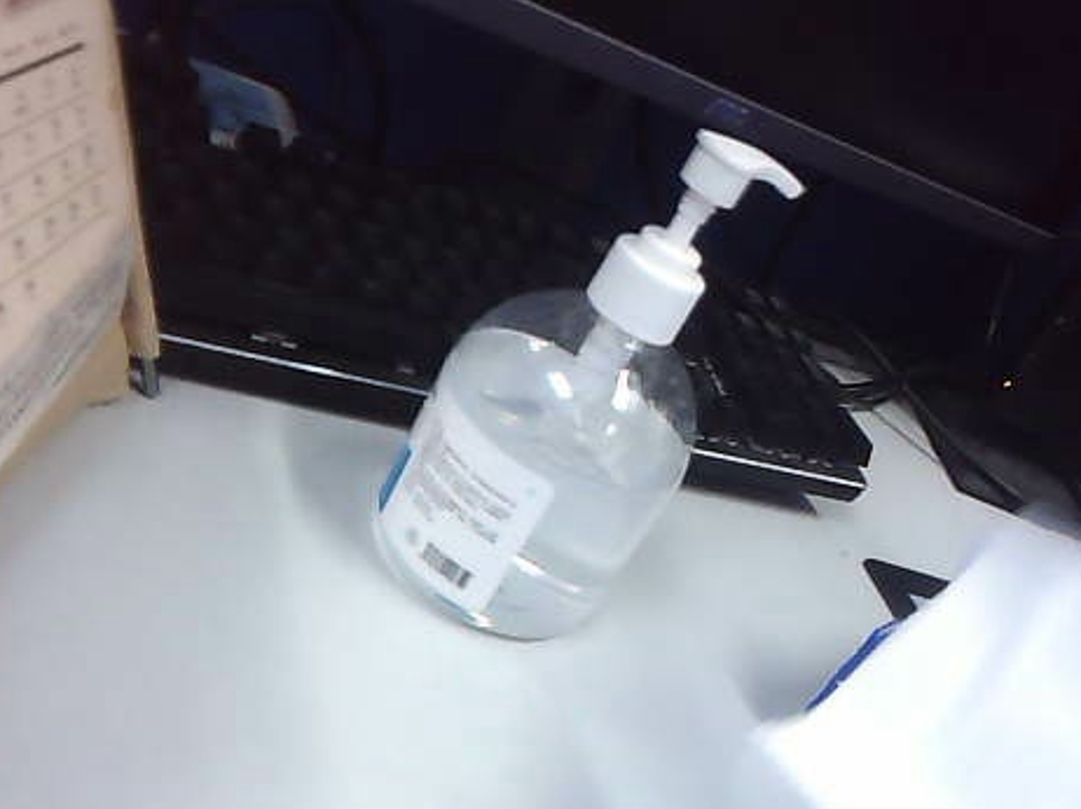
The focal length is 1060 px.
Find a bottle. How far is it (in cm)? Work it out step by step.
Position in the image: (539, 478)
Edges: (464, 624), (705, 132)
Span in the image = √((705 − 464)² + (624 − 132)²) = 548 px
True span ≈ 16.5 cm
Distance = focal length × true span / span in the image = 1060 × 16.5 / 548 = 31.9 cm
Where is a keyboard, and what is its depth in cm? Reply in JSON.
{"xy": [387, 253], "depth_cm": 42.9}
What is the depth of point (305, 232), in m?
0.410
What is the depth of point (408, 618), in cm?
33.6
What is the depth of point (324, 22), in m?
0.526
